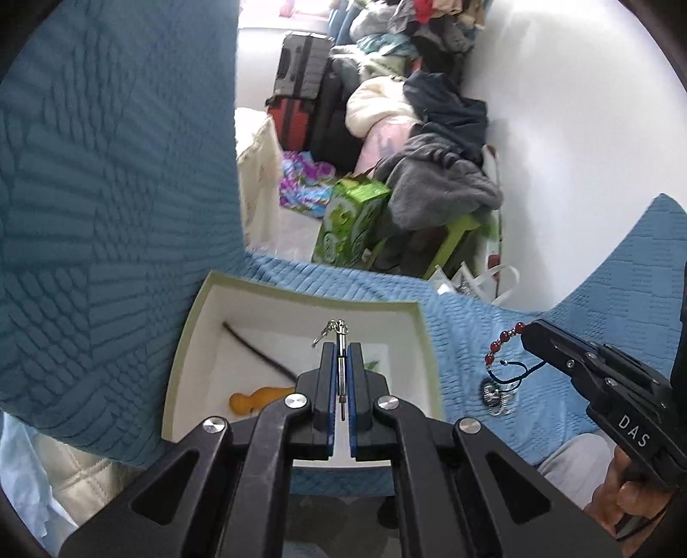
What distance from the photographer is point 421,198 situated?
71.2 centimetres

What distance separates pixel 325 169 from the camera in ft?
4.49

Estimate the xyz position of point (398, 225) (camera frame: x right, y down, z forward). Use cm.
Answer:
(17.7, -17.5, 77.7)

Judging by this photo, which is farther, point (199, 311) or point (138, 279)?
point (199, 311)

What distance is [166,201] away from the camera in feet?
0.55

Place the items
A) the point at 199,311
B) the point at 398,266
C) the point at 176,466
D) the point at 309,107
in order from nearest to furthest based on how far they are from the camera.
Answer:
1. the point at 176,466
2. the point at 199,311
3. the point at 398,266
4. the point at 309,107

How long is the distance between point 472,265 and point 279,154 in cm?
74.5

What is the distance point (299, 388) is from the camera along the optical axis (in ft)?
0.29

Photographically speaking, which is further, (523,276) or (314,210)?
(314,210)

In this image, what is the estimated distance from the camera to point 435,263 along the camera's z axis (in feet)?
2.68

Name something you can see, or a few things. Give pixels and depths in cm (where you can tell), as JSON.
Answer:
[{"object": "metal clasp", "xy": [339, 333]}, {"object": "white box", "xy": [296, 301], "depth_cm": 27.9}]

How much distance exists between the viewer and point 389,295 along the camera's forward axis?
43.8 centimetres

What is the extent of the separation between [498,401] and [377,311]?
10.76 inches

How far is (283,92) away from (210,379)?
4.738 feet

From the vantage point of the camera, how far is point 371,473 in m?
0.25

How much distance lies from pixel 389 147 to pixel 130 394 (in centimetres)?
105.4

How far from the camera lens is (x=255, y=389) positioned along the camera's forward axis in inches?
11.36

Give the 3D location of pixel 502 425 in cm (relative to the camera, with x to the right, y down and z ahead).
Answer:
(26.0, 22.8, 31.8)
